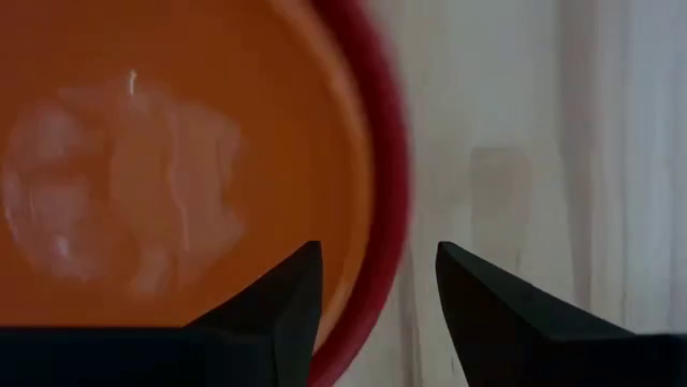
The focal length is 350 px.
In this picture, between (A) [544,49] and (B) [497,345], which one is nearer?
(B) [497,345]

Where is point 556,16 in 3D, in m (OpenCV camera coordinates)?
(0.152, -0.128, 0.249)

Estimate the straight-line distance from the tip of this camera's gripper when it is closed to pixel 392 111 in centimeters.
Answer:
6.1

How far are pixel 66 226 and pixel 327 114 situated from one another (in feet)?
0.58

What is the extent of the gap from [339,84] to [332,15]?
27 mm

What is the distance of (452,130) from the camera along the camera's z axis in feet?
0.82

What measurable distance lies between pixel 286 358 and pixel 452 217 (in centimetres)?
20.6

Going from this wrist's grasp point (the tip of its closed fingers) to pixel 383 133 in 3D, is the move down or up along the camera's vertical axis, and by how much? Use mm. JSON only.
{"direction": "up", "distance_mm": 43}

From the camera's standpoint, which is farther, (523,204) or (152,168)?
(523,204)

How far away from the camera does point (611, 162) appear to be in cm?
25.8

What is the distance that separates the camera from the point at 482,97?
24.9 cm

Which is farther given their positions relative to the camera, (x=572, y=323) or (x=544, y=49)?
(x=544, y=49)

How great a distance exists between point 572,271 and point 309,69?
0.801 feet

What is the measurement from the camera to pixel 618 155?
0.26 m

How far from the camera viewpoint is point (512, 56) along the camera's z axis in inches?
9.79

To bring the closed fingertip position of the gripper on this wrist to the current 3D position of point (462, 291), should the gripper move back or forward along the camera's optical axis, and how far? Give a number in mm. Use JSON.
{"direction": "back", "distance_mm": 23}

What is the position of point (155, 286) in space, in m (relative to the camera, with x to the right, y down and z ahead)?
(-0.118, 0.056, 0.216)

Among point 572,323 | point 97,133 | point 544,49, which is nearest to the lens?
point 572,323

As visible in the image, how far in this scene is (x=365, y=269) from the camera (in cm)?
14.3

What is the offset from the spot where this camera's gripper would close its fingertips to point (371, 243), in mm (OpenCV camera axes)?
(0, 1, 34)

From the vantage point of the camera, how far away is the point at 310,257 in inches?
3.66

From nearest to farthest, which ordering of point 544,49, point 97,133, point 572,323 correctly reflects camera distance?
1. point 572,323
2. point 97,133
3. point 544,49

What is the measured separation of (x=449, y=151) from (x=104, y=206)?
22.7 cm

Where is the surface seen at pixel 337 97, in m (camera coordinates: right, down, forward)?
(-0.003, -0.040, 0.145)

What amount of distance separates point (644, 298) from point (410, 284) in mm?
184

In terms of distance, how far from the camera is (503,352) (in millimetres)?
68

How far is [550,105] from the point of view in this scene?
9.95 inches
